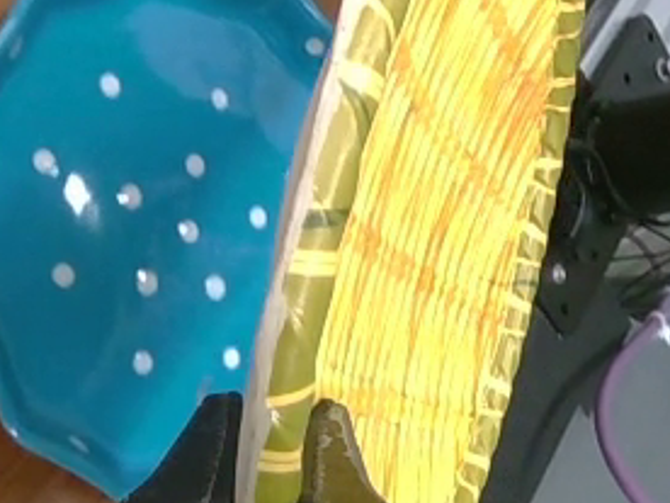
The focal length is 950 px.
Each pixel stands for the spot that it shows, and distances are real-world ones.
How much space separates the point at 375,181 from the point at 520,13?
67 mm

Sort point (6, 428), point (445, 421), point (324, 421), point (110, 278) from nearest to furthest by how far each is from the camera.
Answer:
point (324, 421) < point (445, 421) < point (6, 428) < point (110, 278)

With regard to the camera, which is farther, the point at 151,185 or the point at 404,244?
the point at 151,185

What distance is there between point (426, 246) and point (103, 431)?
15.9 cm

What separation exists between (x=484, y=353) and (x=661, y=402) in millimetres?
348

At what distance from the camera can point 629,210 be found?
1.612 feet

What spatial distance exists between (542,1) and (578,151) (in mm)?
292

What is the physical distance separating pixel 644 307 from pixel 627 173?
0.325 feet

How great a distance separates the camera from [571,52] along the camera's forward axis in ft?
0.752

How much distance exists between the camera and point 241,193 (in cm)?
35.4

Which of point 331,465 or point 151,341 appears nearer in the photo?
point 331,465

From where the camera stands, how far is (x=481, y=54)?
193 mm

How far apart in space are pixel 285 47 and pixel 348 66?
0.887ft

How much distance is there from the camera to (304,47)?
368 millimetres

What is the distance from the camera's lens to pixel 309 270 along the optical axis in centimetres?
10.1

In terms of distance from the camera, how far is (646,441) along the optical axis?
1.755 ft

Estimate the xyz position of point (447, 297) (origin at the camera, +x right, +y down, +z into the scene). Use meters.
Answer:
(0.026, 0.010, 0.215)

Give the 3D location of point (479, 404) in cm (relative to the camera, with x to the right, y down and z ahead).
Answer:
(3.6, 3.9, 23.9)

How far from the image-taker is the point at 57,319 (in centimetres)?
30.1

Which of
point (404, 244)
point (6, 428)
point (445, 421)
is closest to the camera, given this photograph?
point (404, 244)

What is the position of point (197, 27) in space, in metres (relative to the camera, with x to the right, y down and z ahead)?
(-0.050, -0.081, 0.344)

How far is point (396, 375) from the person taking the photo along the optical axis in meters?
0.193

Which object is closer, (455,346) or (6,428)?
(455,346)
